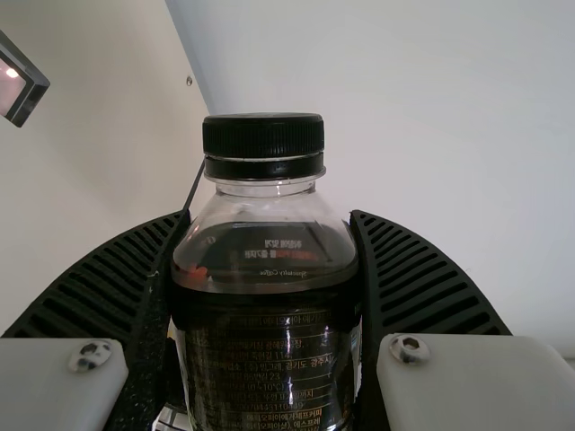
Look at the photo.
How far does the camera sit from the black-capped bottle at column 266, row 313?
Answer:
Roughly 3.4 in.
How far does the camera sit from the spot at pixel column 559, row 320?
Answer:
Roughly 38.5 in.
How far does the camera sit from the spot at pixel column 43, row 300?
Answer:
Roughly 3.2 in.
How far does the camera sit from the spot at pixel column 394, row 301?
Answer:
Roughly 3.3 in.
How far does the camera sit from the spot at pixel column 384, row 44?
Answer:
Roughly 19.2 in.
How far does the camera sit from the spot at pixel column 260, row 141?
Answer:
Roughly 3.8 in.
